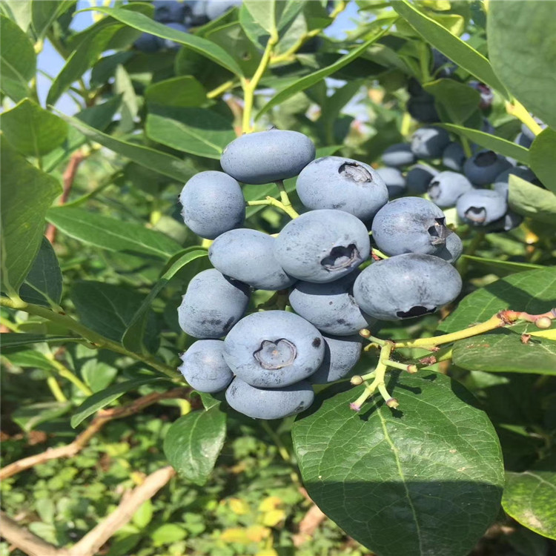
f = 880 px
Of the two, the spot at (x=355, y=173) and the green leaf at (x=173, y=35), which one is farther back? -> The green leaf at (x=173, y=35) is further away.
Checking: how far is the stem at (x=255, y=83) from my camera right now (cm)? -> The depth is 20.4 cm.
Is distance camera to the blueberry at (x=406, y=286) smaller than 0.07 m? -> no
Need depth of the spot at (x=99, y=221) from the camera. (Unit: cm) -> About 20.2 cm from the camera.
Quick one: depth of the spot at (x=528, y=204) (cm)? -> It's 18.2 cm away.
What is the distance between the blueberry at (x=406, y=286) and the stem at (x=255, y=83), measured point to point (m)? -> They're about 0.088 m apart.
